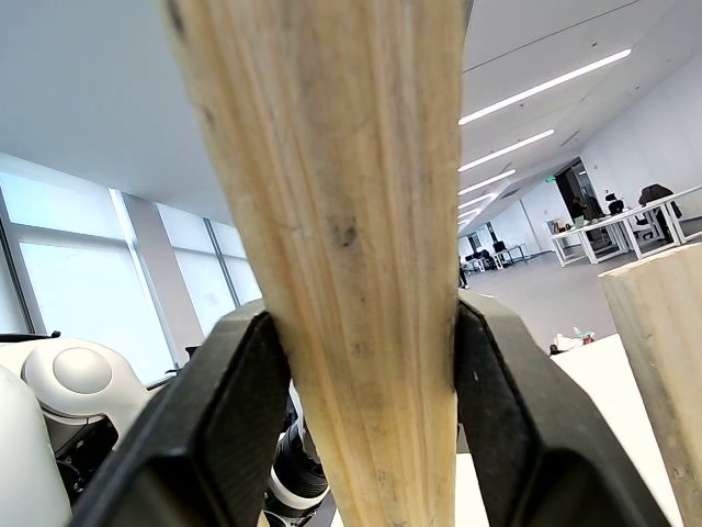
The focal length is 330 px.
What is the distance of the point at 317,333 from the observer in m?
0.073

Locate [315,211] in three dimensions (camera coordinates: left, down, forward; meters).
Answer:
(0.009, -0.012, 0.060)

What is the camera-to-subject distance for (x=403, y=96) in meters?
0.055

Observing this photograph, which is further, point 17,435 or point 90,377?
point 90,377

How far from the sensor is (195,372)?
6.1 cm

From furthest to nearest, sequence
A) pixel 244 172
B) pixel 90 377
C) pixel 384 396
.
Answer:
pixel 90 377
pixel 384 396
pixel 244 172

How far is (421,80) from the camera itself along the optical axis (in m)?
0.055

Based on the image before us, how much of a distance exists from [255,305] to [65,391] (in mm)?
251

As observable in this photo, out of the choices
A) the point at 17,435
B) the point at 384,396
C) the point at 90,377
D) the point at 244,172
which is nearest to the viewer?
the point at 244,172

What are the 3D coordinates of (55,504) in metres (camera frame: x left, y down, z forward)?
(0.164, 0.119, 0.173)

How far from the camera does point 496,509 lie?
2.51 inches

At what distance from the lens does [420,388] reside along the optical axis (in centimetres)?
8.2

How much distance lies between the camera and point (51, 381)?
0.756ft

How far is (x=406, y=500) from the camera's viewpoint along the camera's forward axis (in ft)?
0.329

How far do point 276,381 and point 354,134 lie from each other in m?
0.057

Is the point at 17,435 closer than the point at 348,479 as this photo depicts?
No

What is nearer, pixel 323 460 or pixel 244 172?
pixel 244 172

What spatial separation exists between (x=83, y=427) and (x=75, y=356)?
2.10 inches

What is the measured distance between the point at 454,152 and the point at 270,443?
7.2 centimetres

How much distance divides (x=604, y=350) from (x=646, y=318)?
2.007ft

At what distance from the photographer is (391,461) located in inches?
3.61

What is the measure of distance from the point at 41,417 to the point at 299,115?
262 mm

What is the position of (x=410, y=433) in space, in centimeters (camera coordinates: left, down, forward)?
(-1.3, 4.0, 8.8)
